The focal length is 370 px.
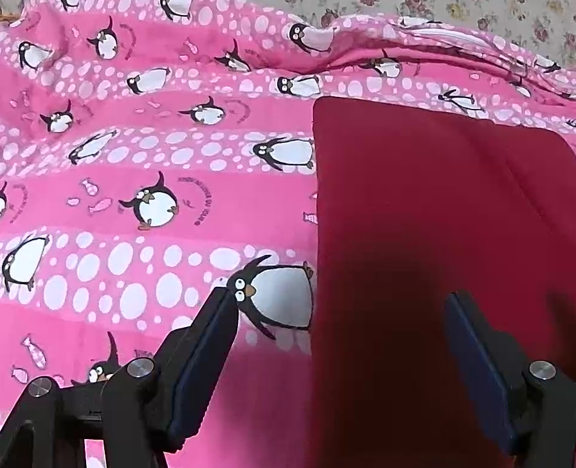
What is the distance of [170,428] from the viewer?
0.069 m

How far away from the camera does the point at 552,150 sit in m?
0.199

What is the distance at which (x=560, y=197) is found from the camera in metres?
0.172

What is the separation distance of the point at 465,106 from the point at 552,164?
0.210 metres

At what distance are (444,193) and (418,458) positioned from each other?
132 mm

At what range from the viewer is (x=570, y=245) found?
0.500 feet

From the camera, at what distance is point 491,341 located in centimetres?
8.3

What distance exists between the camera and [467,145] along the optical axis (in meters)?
0.214

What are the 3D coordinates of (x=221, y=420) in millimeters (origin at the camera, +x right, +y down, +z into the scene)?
(-37, 95, 173)

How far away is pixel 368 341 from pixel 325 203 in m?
0.077

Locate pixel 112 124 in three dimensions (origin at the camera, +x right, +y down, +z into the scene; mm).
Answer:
(-186, -109, 344)

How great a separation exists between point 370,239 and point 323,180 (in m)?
0.048

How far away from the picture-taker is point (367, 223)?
0.573ft

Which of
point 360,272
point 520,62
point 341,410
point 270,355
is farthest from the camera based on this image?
point 520,62

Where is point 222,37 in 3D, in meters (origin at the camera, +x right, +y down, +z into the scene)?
(-0.090, -0.243, 0.417)

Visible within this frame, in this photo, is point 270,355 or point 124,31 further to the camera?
point 124,31

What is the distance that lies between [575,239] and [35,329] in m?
0.325

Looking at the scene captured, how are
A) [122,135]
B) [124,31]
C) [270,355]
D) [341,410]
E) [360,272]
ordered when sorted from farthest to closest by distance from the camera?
[124,31], [122,135], [270,355], [360,272], [341,410]

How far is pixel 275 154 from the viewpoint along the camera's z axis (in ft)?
0.995

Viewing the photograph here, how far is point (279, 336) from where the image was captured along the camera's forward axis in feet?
0.651

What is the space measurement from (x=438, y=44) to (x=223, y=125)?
266 millimetres

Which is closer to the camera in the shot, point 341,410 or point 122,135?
point 341,410

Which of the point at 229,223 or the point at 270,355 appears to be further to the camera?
the point at 229,223
